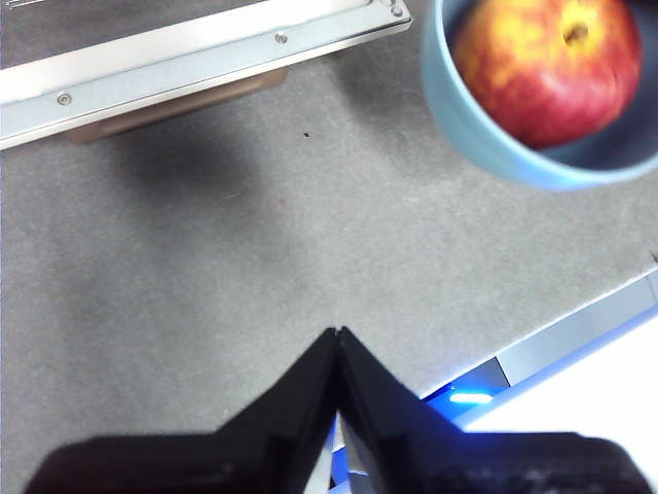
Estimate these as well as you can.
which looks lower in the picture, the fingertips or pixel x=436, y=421 pixel x=436, y=421
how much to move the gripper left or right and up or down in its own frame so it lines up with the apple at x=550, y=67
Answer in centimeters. 10.1 centimeters right / 7.3 centimeters up
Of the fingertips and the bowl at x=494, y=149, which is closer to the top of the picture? the bowl at x=494, y=149
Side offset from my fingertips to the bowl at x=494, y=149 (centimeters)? 7.6 centimeters right
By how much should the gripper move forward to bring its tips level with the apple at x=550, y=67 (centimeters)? 13.5 centimeters
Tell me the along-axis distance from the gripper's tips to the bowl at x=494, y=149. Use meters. 0.127 meters
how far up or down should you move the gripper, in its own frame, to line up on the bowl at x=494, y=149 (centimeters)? 3.6 centimeters up
